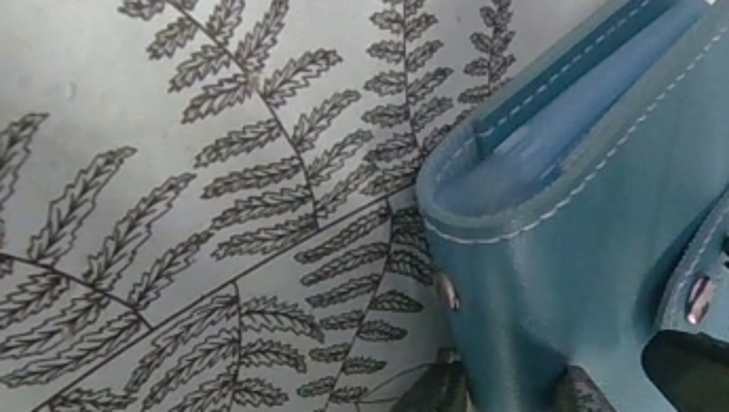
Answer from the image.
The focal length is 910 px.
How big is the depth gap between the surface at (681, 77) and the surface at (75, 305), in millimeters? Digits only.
35
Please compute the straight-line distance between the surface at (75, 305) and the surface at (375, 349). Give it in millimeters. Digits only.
48
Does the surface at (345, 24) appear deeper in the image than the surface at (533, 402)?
No.
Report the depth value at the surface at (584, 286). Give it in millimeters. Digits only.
134
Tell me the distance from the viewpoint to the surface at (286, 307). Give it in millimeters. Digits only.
120
